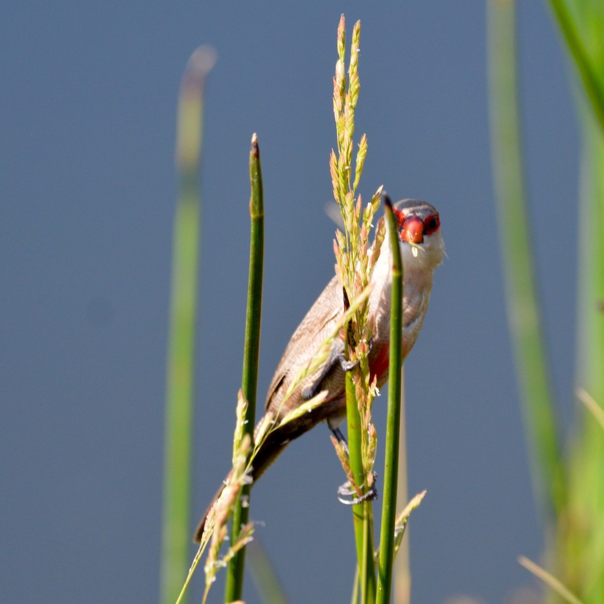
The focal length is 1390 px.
Seen from the camera, of the bird near x=328, y=323 and pixel x=358, y=221 the further one is the bird near x=328, y=323.
Along the camera's viewing axis, pixel x=576, y=575 is 31.1 cm out.
From where the picture was taken, pixel x=537, y=370 is about 27.6 cm away.
The distance from the bird near x=328, y=323 to pixel x=576, y=575 is 8.1 cm.
